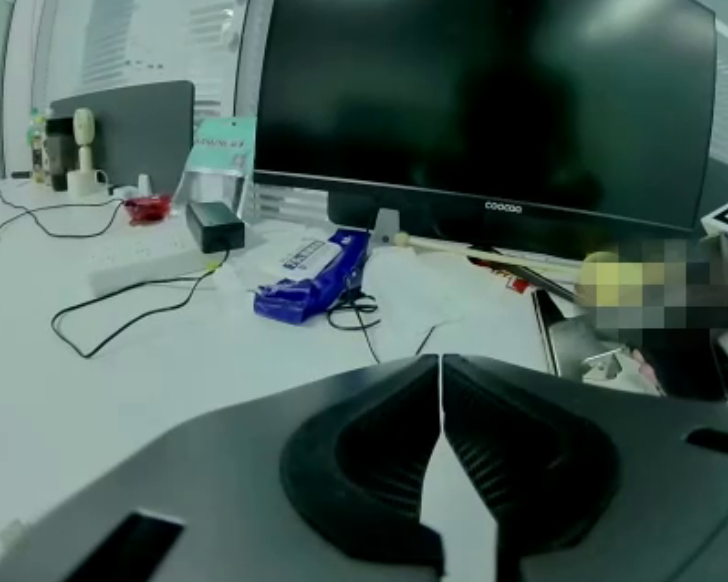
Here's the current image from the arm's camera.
What's the range from the camera to the point at (323,26)? Measure in cm.
22.3
Please report the distance between the lens and the point at (318,316). Measure in cm.
27.7
Distance from the point at (323,26) to the point at (564,132)? Measure in cm.
29.9
Of the point at (555,228) and the point at (455,20), which is a longer way from the camera?
point at (555,228)
How much is the distance from the point at (325,280) to the point at (318,316)? Measure in cm.
3.7
Depth of the point at (325,280) from the viewer? Measure in cm.
28.6
